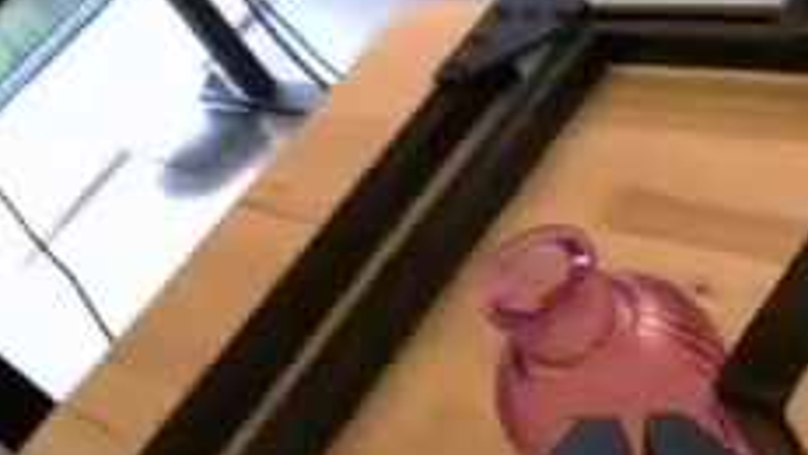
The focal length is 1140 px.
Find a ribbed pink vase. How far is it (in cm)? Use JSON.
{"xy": [613, 351], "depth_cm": 27.0}
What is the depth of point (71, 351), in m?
2.318
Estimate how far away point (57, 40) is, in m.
3.380
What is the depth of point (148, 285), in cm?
231.2
